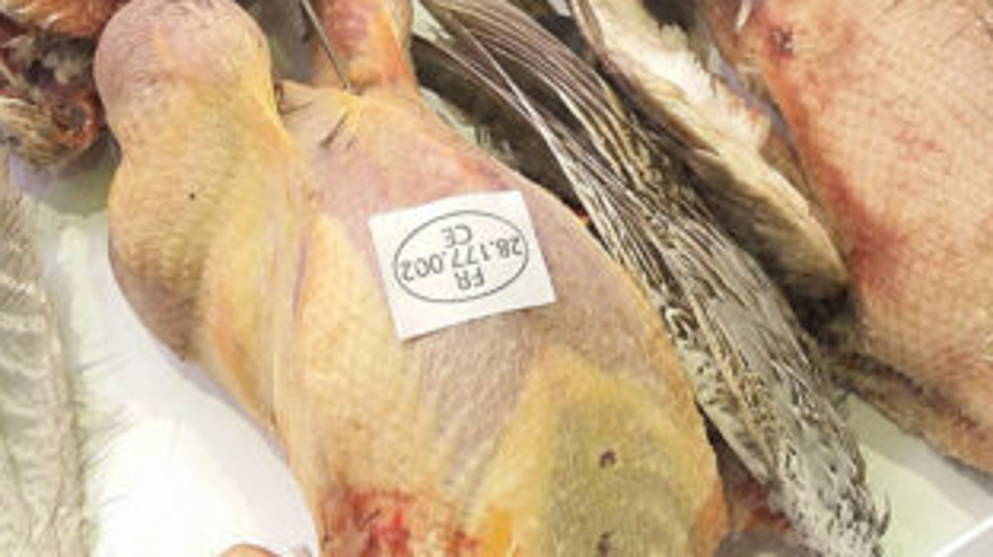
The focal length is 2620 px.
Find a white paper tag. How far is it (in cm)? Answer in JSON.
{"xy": [459, 262], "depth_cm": 62.4}
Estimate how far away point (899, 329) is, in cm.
68.9
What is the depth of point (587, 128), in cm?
67.4
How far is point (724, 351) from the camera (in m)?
0.65
